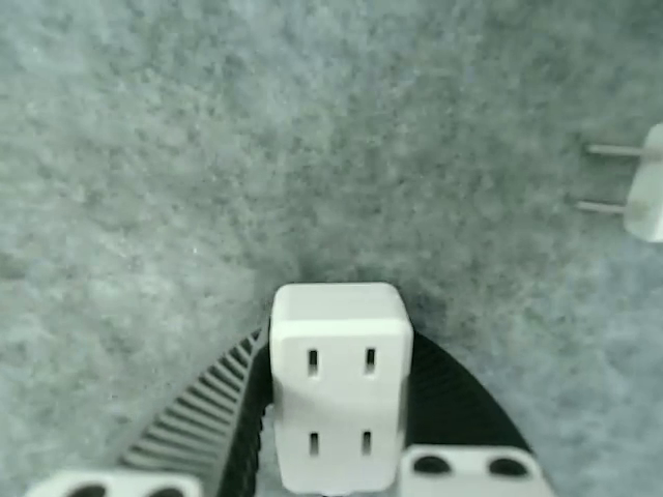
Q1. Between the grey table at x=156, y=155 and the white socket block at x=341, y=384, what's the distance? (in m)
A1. The actual distance between the grey table at x=156, y=155 and the white socket block at x=341, y=384 is close to 0.063 metres.

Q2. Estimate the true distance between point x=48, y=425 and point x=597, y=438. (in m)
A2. distance from point x=48, y=425 to point x=597, y=438 is roughly 0.161 metres

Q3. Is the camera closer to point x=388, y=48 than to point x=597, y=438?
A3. Yes.

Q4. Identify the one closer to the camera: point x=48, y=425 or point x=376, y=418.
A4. In the comparison between point x=48, y=425 and point x=376, y=418, the closer to the camera is point x=376, y=418.

